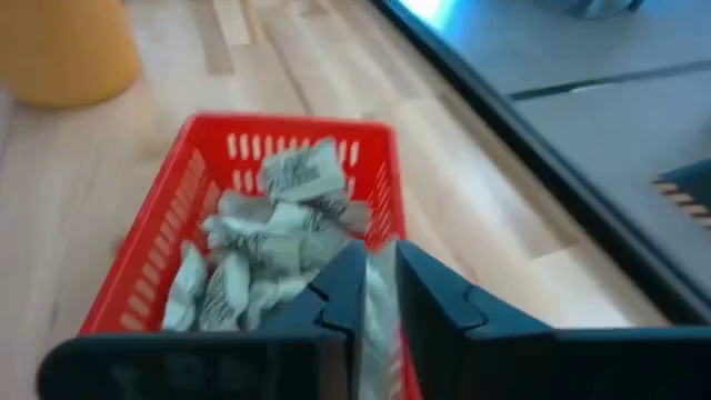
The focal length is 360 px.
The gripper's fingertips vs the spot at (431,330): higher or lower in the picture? higher
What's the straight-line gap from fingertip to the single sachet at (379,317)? 3.1 cm
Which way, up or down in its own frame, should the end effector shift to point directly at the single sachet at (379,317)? down
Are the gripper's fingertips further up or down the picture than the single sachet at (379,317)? up
